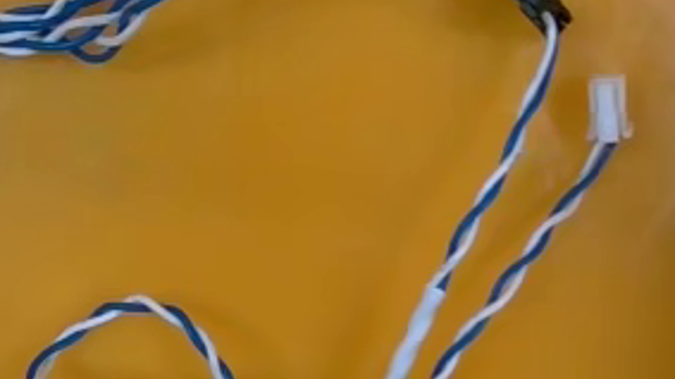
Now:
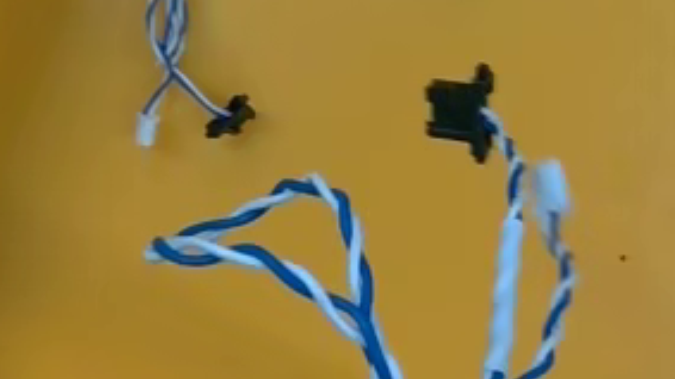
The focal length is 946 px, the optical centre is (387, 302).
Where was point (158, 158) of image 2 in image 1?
out of view
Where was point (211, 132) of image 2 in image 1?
out of view
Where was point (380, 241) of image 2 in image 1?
out of view
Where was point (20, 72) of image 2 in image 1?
out of view
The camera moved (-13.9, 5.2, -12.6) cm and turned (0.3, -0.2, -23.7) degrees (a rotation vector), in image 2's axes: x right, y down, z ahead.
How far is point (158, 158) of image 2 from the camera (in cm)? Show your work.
Match in image 1: out of view, so can't triangulate
Depth by eye ≈ 26.0 cm
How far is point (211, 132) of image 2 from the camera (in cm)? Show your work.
Match in image 1: out of view, so can't triangulate
Depth by eye ≈ 24.9 cm
